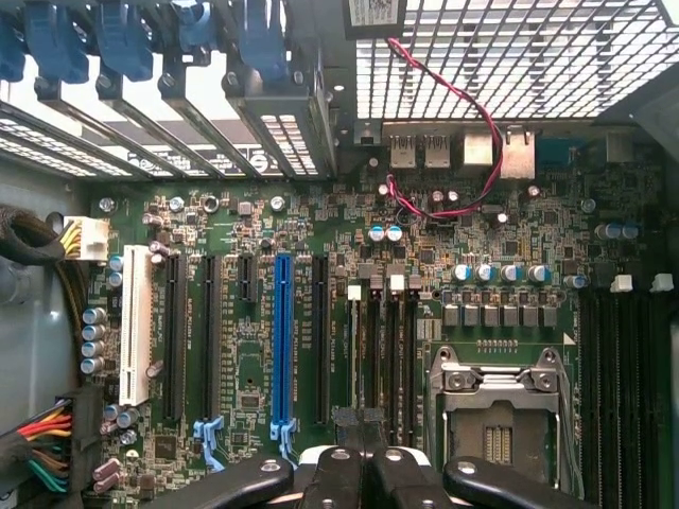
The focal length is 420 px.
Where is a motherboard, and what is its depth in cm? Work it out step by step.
Location: (308, 302)
Endpoints: (107, 330), (590, 315)
Apparent size = sqrt((590 - 107)^2 + (330 - 315)^2) = 483 px
Real size ≈ 26.9 cm
Depth = focal length * real size / apparent size = 420 * 26.9 / 483 = 23.4 cm
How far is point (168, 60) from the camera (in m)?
0.13
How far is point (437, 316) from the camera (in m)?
0.23
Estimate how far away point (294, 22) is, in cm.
12.1
